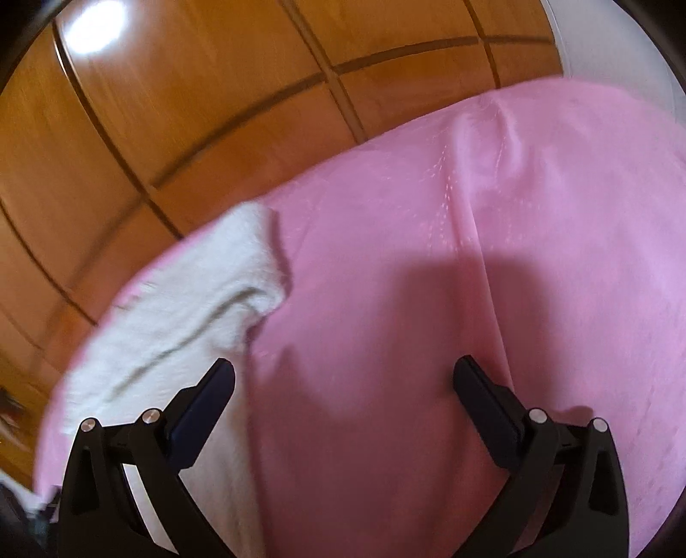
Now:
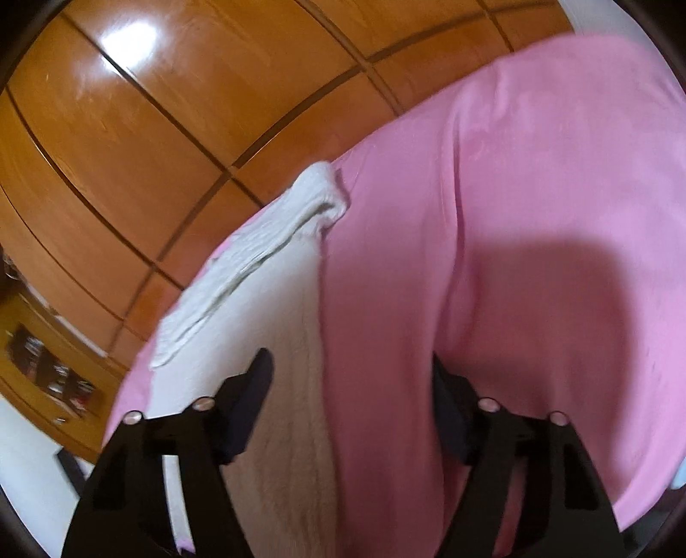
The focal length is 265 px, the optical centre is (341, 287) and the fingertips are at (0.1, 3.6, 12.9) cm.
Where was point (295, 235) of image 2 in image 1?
[207, 331]
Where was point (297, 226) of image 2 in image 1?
[211, 316]
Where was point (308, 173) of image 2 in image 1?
[235, 219]
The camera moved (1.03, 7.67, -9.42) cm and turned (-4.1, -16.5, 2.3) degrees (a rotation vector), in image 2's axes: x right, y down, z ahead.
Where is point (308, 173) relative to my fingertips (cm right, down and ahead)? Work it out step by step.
Same point in image 1: (235, 219)
Lens distortion: too large to triangulate
Depth ≈ 31.4 cm
Right of the camera ≈ -4.2 cm
Down from the camera ≈ -14.5 cm
From the fingertips = (right, down, depth) - fingertips = (-4.2, -14.5, 31.4) - (0.1, 3.6, 12.9) = (-4.3, -18.1, 18.5) cm
Is that point where the fingertips would close? no
